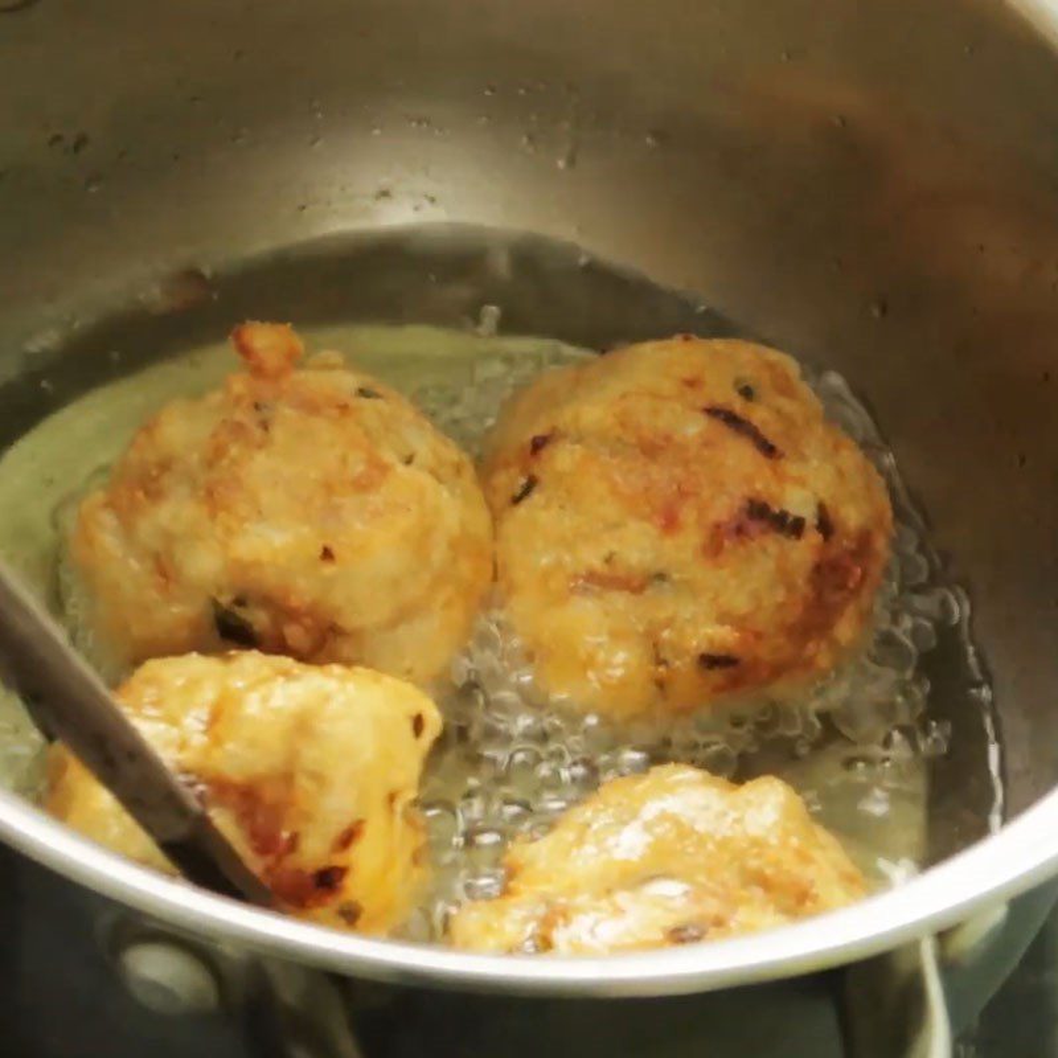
1. Estimate the real-world distance between the golden brown fish cake seen at (x=284, y=523) and pixel (x=987, y=773). Report lengths in inches. Just the number.
4.9
2. Which is closer: the golden brown fish cake seen at (x=284, y=523), pixel (x=962, y=482)?
golden brown fish cake seen at (x=284, y=523)
3. Looking at this photo, what's the depth of pixel (x=987, y=773), in inches? Just the number.
15.2
4. Pixel (x=4, y=488) is how far from the camera, in inches? Just the number.
16.1
